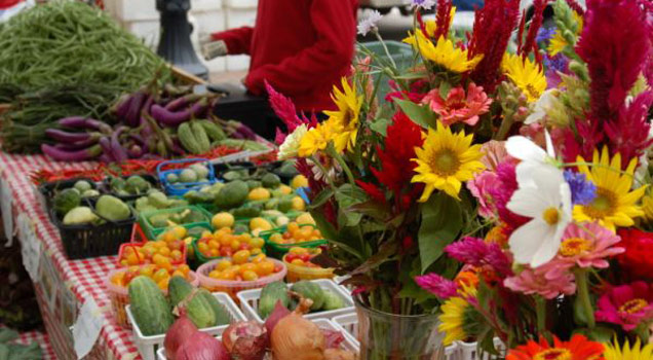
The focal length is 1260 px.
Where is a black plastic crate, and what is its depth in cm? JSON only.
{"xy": [92, 237], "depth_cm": 291.8}
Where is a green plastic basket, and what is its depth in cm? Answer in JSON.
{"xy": [158, 230], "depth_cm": 290.7}
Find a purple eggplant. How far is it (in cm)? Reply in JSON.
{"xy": [72, 154], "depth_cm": 369.8}
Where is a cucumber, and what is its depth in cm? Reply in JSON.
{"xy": [149, 307], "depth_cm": 242.0}
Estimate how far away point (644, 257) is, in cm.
161.7
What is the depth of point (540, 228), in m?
1.561
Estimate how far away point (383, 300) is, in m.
1.982
